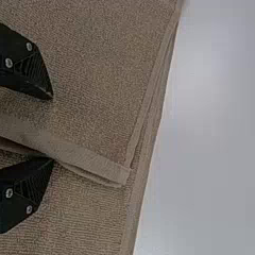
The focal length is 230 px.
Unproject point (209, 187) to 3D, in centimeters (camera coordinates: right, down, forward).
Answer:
(10.3, 7.5, 28.5)

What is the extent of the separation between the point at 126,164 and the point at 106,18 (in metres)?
0.150

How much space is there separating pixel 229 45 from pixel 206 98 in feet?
0.339

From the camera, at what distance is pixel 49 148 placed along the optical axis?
187 millimetres

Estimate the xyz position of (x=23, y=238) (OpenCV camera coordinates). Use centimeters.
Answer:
(-8.2, 8.8, 18.3)

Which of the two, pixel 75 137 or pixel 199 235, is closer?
pixel 75 137

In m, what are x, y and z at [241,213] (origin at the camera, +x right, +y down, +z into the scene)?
(0.154, 0.115, 0.304)

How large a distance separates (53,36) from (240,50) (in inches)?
11.00

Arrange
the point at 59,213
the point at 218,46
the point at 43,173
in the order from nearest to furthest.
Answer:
the point at 43,173 < the point at 59,213 < the point at 218,46

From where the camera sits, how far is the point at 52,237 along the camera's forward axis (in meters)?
0.192

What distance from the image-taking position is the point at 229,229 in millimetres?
291

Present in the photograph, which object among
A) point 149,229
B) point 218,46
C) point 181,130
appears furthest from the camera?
point 218,46

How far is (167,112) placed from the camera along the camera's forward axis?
0.883ft

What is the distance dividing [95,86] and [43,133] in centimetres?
6.6

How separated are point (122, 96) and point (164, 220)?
14.1 centimetres

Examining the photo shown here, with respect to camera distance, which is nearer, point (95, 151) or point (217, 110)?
point (95, 151)

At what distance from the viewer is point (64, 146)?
0.192 m

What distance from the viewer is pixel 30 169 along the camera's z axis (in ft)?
0.537

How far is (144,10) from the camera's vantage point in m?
0.261

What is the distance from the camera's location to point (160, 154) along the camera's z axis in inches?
10.14

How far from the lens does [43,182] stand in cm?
17.1

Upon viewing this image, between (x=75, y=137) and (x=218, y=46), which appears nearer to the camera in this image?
(x=75, y=137)

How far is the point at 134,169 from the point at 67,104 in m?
0.089
